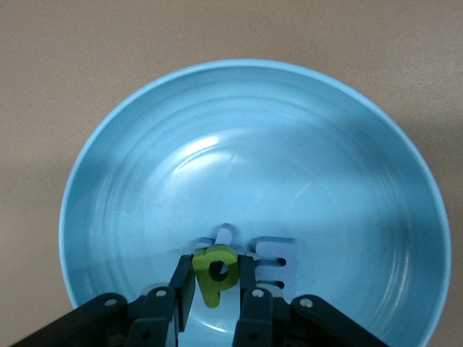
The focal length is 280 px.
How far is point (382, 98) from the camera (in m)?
0.148
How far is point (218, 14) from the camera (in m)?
0.152
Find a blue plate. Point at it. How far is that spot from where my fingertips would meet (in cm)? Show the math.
Where the fingertips would meet: at (216, 282), depth ≈ 16.4 cm
Blue plate: at (269, 148), depth ≈ 15.6 cm
Forward = object depth − fingertip depth = 15.6 − 16.4 = -0.8 cm
Right of the fingertips ≈ 3.0 cm
Down from the fingertips ≈ -7.8 cm
Total distance = √(forward² + right² + down²) = √((-0.8)² + 3.0² + (-7.8)²) = 8.4 cm
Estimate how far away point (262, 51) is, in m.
0.152
